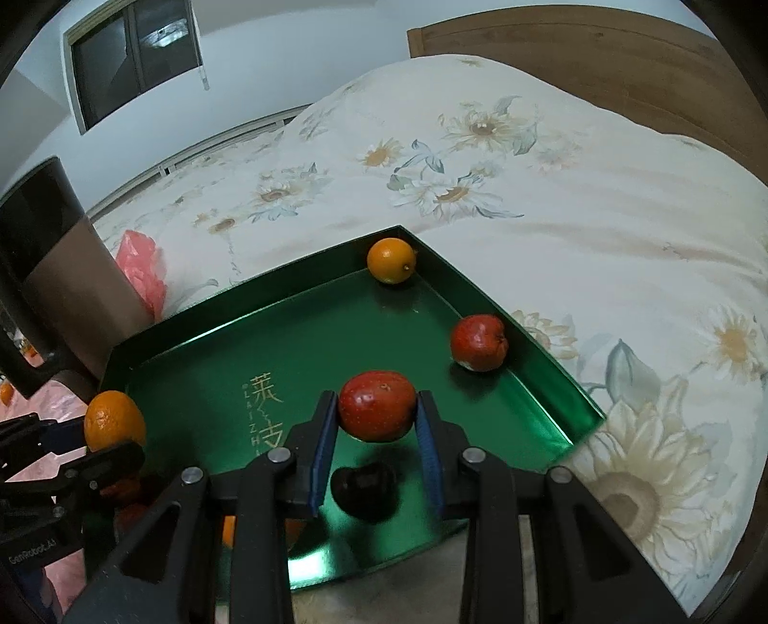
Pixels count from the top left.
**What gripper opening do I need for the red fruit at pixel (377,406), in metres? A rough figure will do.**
Around 0.03m.

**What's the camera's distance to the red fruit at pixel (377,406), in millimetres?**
Around 105mm.

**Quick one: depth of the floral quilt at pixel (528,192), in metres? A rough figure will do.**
Around 0.30m.

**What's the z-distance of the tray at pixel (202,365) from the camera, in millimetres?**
Around 204mm.

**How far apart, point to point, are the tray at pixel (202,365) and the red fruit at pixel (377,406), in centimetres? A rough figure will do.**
Around 17cm.

